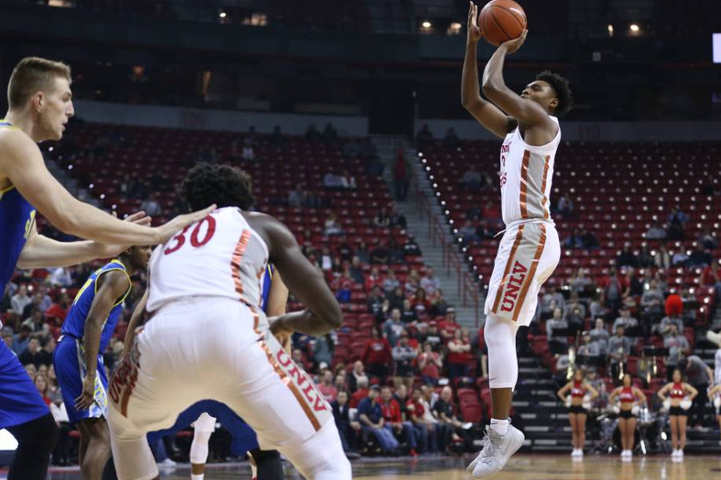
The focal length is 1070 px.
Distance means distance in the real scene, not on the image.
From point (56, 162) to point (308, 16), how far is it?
8650 millimetres

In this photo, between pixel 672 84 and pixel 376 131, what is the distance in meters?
8.50

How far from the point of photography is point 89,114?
27.9 m

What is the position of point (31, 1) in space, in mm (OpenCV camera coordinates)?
(-8111, -5890, 26332)

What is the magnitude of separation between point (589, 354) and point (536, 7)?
14817 mm

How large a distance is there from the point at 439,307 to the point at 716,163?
452 inches

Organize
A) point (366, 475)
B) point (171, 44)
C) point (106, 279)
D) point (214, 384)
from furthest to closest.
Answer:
point (171, 44)
point (366, 475)
point (106, 279)
point (214, 384)

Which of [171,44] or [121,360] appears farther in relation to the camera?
[171,44]

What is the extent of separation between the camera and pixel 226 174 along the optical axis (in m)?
4.44

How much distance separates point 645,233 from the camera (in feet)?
81.4

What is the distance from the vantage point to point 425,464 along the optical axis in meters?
14.4

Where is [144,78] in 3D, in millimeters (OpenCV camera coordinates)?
(-5912, -4412, 29210)

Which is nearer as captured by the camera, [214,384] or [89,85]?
[214,384]

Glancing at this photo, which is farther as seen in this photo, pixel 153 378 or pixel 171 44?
pixel 171 44

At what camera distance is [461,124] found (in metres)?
30.7

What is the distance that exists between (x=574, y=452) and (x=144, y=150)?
46.4 ft

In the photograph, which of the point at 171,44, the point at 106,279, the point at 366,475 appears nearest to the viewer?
the point at 106,279

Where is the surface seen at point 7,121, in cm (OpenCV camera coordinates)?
(-145, -49, 438)

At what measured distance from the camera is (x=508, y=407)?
6361 millimetres

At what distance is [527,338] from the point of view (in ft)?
65.7

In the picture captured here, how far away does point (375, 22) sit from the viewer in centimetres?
2977

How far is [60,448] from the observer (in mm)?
13268

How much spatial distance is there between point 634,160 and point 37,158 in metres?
26.0
